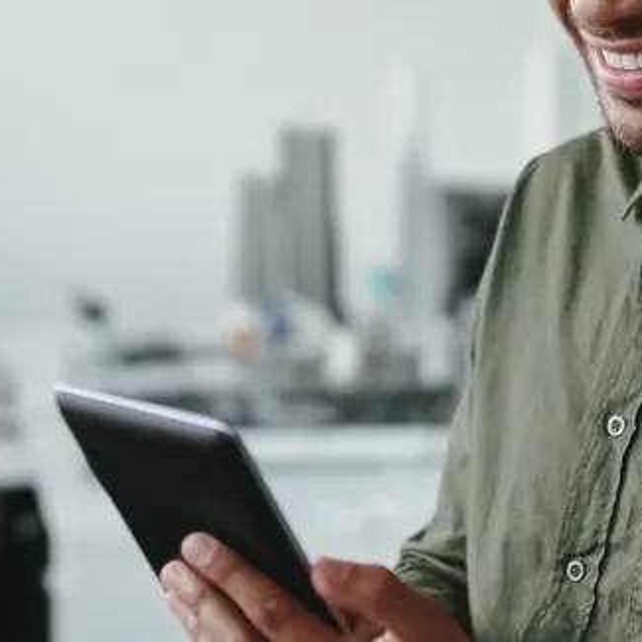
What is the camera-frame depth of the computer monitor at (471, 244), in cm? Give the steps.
Edge pixels: (452, 188), (452, 315)
Actual size parallel to the image plane ≈ 29.2 cm
Size in the image = 315 - 188 = 127 px
Focal length ≈ 1950 px
Depth = focal length × actual size / size in the image = 1950 × 29.2 / 127 = 448.3 cm
